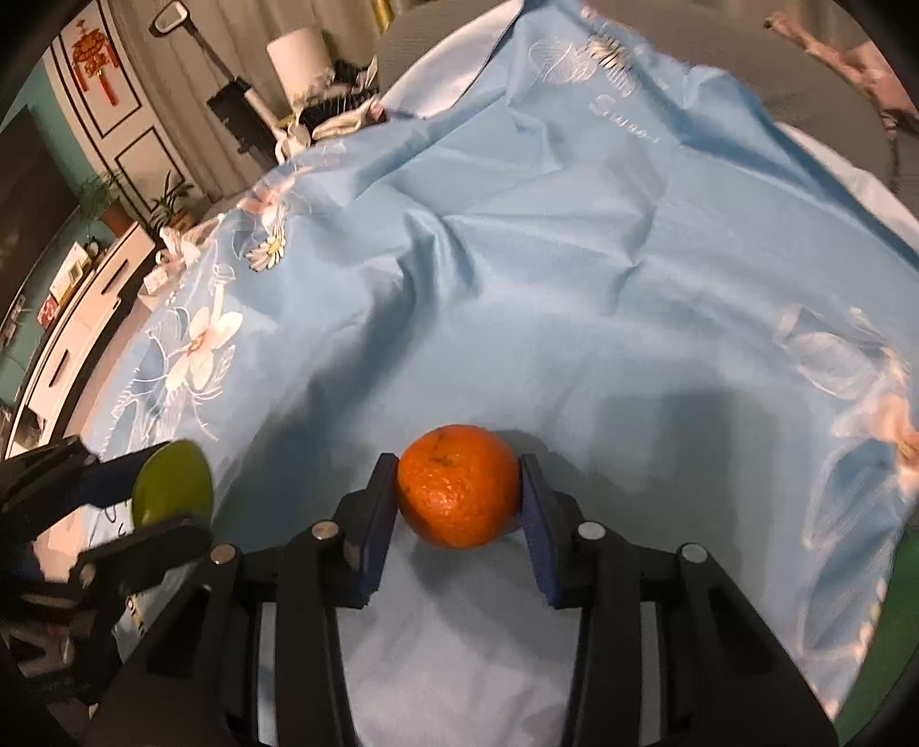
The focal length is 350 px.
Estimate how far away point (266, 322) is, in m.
0.217
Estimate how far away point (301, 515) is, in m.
0.140
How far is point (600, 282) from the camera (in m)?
0.157
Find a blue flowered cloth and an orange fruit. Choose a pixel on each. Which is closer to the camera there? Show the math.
Blue flowered cloth: at (595, 263), depth ≈ 15.4 cm
Orange fruit: at (458, 478), depth ≈ 9.9 cm
Comparison: 9.9 < 15.4
Closer: orange fruit
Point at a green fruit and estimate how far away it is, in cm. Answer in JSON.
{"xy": [173, 483], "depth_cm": 8.2}
